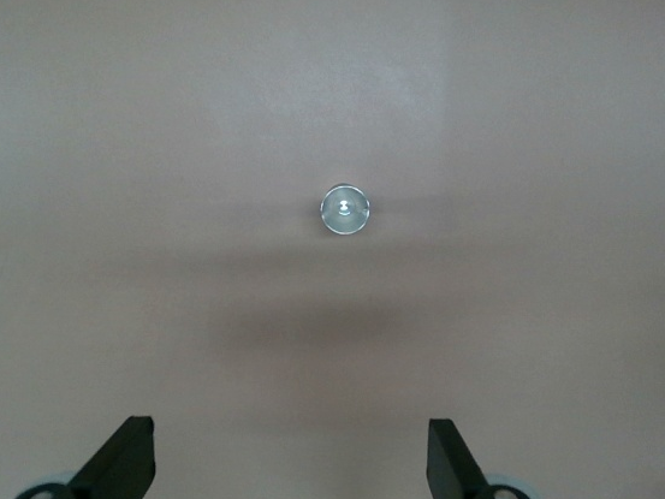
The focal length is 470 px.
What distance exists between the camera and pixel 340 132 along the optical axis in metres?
0.552

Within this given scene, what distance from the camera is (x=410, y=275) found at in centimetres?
59.1

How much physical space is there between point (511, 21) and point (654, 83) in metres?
0.184

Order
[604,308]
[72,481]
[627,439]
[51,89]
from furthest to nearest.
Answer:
[627,439] → [604,308] → [51,89] → [72,481]

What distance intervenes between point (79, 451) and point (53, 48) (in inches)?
20.68

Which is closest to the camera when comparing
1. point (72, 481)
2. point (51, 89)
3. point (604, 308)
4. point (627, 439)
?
point (72, 481)

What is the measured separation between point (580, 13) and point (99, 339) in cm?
70.5

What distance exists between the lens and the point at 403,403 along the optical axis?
628 mm

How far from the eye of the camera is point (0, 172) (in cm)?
55.4

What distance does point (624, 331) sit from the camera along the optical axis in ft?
2.001

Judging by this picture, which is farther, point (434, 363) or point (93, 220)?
point (434, 363)

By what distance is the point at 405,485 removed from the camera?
65.4 cm

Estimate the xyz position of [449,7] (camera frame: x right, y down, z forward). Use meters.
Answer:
(0.131, -0.273, 0.525)

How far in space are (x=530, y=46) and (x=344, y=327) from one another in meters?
0.402

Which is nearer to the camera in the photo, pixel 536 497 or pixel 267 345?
pixel 267 345

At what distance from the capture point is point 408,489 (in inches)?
25.83

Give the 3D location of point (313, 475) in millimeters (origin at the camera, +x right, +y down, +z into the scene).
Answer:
(-27, 316, 648)

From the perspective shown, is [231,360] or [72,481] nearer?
[72,481]

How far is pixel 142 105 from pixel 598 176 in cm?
55.2

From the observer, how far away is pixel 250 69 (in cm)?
53.5

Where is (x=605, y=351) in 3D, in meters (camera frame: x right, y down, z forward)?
(0.359, 0.134, 0.615)

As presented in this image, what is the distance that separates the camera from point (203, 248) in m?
0.579

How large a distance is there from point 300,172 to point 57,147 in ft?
0.965
